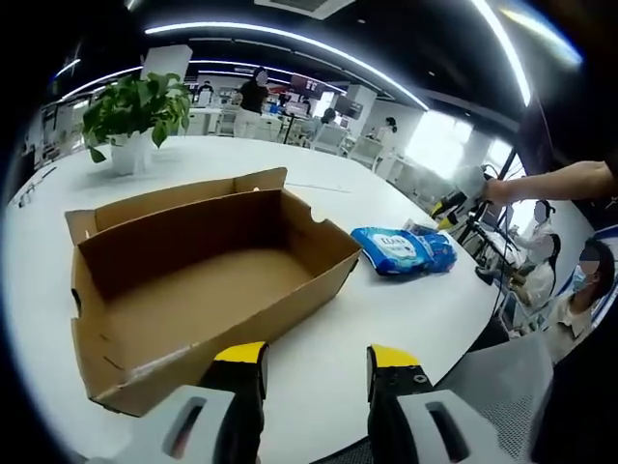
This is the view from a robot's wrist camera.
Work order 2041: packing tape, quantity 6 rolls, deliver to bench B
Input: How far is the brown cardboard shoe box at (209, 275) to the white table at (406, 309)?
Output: 0.302 metres
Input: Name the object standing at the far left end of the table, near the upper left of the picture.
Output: It is a leafy green plant in a white pot.
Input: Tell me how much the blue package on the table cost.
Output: The photo doesn't show what the blue package cost, so I can't tell.
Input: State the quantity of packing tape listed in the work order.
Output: 6 rolls
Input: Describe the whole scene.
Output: A two-jawed gripper with yellow tips faces a white table that holds an open, empty cardboard box, a blue package and a potted plant. Behind it is a bright office-like room with curved-looking strips of ceiling light, desks and several people. On the right, an arm reaches in holding another device with yellow tips.
